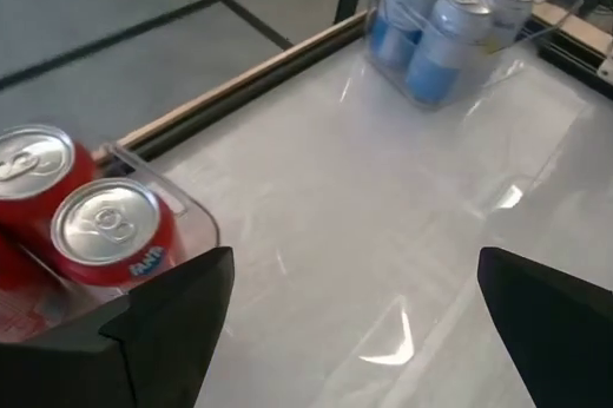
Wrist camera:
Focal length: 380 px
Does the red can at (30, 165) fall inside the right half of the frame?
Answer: no
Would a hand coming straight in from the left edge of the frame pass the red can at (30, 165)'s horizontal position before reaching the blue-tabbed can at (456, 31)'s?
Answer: yes
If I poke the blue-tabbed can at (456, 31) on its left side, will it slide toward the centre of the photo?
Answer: no
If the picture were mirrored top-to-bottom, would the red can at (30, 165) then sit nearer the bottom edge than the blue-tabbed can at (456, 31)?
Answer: no
